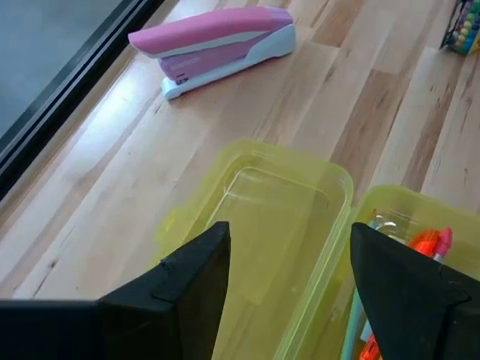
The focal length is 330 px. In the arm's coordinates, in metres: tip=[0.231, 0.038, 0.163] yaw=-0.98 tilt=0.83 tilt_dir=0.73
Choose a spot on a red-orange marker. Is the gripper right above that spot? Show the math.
Red-orange marker: at (425, 243)
Where the gripper would land: (314, 304)
Gap right in the image: about 0.094 m
Gap up in the image: about 0.044 m
Image right, in the arm's axes = (cos(yaw), sin(yaw)) = (cos(-0.98), sin(-0.98)) = (0.557, -0.830)
Image up, in the arm's axes = (-sin(yaw), cos(yaw)) = (0.830, 0.557)
Move = gap right * image right + gap up * image up = 0.094 * (0.557, -0.830) + 0.044 * (0.830, 0.557) = (0.089, -0.054) m
Target = tip + move = (0.231, 0.038) + (0.089, -0.054) = (0.320, -0.016) m
Length of the move = sqrt(0.089^2 + (-0.054)^2) = 0.104 m
Lined up (within 0.02 m)? 0.104 >= 0.02, so no
